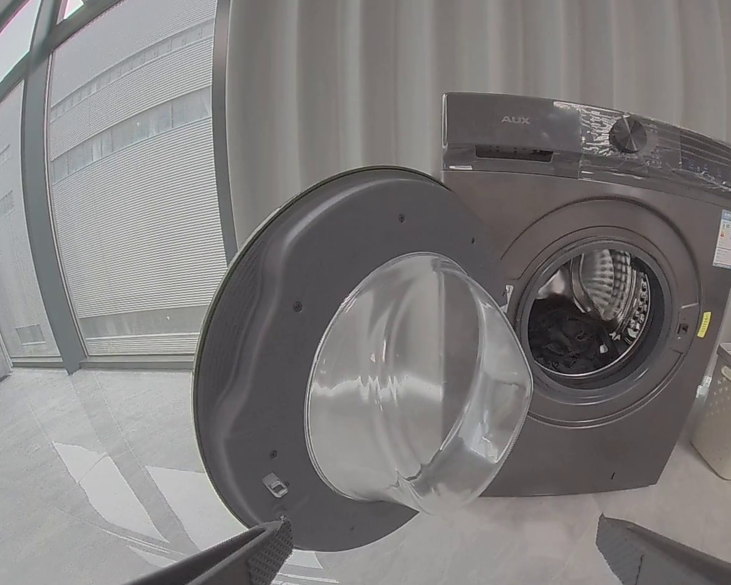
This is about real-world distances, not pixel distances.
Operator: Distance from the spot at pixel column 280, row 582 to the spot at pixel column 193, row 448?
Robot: Approx. 24.4 inches
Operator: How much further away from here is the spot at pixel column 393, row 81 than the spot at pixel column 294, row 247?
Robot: Approx. 27.8 inches
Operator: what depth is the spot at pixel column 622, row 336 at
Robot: Approx. 23.2 inches
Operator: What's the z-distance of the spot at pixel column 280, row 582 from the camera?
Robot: Approx. 20.0 inches
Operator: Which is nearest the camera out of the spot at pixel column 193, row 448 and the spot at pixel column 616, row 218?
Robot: The spot at pixel column 616, row 218
